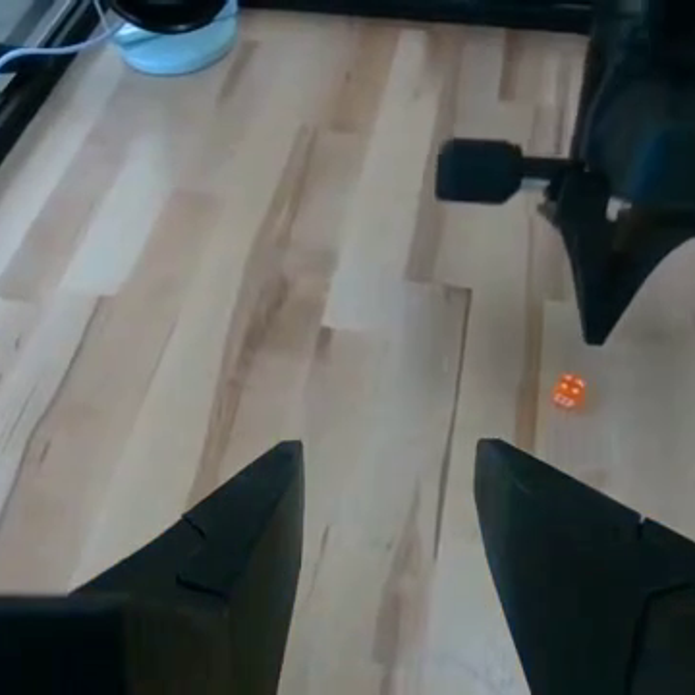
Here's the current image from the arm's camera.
Question: How far ahead, along the approach direction, is the small orange die from the gripper fingers? Use cm.
Answer: The small orange die is 22.7 centimetres ahead.

Question: how far sideways is the small orange die from the tool tip
Use cm.
Answer: From here, 12.2 centimetres to the right.

